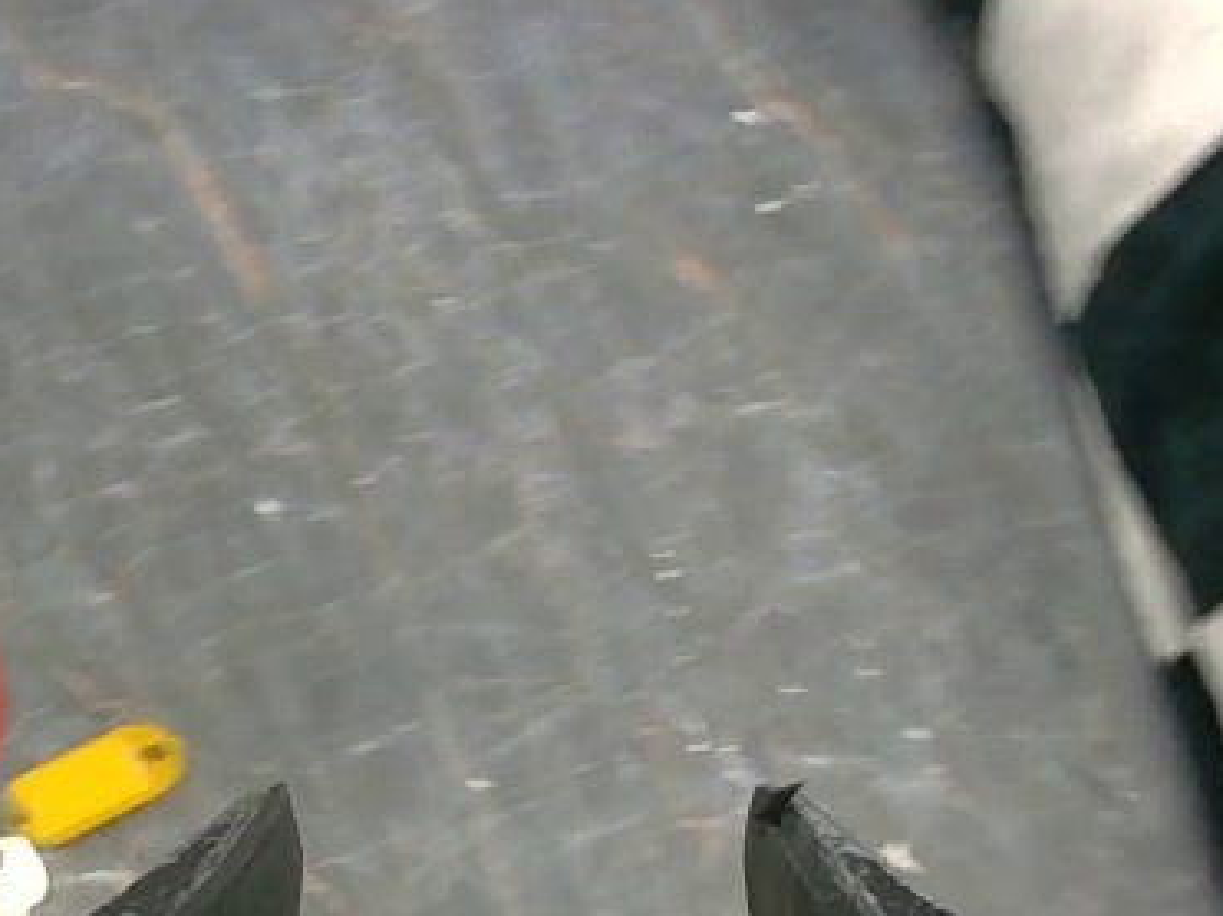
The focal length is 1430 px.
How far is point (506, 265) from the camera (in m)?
0.505
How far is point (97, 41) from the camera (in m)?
0.485
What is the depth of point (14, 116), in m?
0.460
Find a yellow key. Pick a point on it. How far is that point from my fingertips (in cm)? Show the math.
Where the fingertips would meet: pixel (521, 821), depth: about 15.0 cm
Yellow key: pixel (120, 769), depth: about 37.8 cm
Ahead = object depth - fingertip depth = 37.8 - 15.0 = 22.8 cm
Right of the fingertips: about -10.9 cm
Down from the fingertips: about 1.2 cm
Straight-line distance = sqrt(ahead^2 + right^2 + down^2) = sqrt(22.8^2 + (-10.9)^2 + 1.2^2) = 25.3 cm
